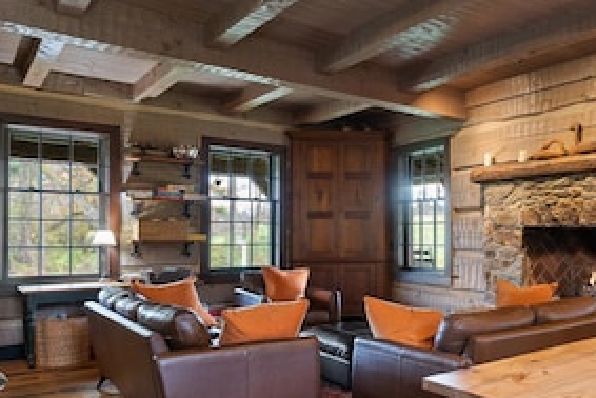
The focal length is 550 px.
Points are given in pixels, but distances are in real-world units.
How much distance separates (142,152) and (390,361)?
4382 mm

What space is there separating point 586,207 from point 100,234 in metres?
4.67

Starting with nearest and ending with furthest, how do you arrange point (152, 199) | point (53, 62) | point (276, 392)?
point (276, 392)
point (53, 62)
point (152, 199)

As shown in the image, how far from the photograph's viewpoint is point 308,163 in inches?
288

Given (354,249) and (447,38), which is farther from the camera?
(354,249)

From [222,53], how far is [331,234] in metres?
3.15

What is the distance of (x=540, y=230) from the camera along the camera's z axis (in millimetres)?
5161

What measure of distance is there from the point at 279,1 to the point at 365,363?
7.39 feet

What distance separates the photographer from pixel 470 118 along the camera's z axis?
6.00 metres

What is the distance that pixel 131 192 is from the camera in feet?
21.1

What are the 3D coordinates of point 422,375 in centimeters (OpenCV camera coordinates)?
(63, 89, 265)

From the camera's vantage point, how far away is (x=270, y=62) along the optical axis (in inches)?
192

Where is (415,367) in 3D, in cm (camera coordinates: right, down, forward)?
(61, 86, 270)

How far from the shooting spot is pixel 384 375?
9.57 feet

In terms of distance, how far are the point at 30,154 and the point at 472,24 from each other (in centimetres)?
457

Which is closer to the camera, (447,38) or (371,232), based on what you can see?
(447,38)

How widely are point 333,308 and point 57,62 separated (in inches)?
134

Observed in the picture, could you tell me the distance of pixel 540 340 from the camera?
275 centimetres

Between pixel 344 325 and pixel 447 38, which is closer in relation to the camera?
pixel 447 38

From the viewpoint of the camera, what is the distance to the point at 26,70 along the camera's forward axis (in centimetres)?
590

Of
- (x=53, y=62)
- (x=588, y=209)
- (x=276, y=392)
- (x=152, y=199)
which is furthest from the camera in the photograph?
(x=152, y=199)

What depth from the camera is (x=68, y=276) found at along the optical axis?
635cm

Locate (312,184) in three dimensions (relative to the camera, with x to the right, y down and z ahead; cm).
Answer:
(27, -17, 727)
